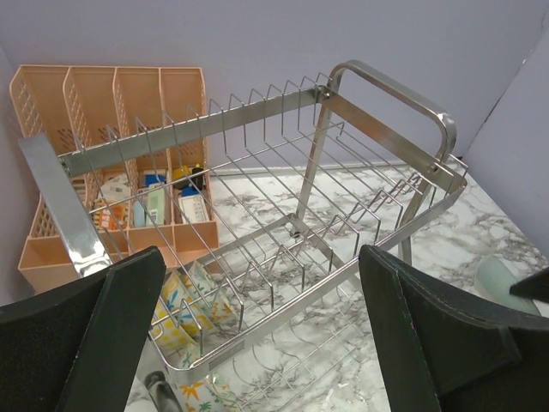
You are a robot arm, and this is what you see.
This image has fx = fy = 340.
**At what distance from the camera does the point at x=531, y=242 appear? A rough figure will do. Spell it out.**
eighty-six centimetres

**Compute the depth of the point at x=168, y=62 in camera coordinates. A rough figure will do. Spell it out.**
sixty-eight centimetres

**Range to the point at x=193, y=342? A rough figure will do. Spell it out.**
forty-nine centimetres

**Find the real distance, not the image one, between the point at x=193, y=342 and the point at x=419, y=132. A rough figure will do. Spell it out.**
eighty-four centimetres

